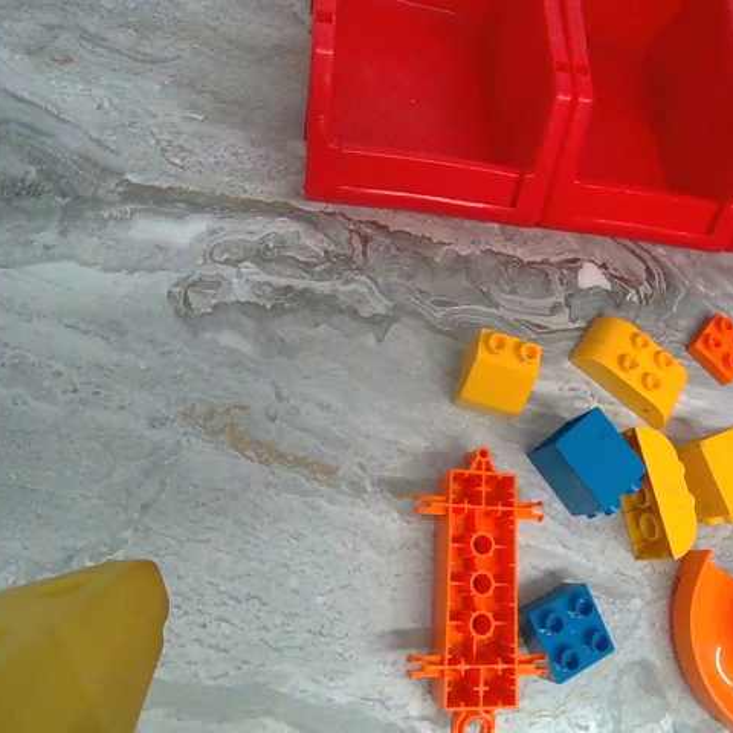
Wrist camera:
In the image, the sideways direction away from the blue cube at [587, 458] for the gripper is left.
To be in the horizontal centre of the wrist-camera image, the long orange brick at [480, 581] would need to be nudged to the left.
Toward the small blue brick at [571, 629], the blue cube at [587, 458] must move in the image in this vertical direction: down.
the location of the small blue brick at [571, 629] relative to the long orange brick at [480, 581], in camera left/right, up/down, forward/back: 40 mm right, 23 mm down and 2 mm forward
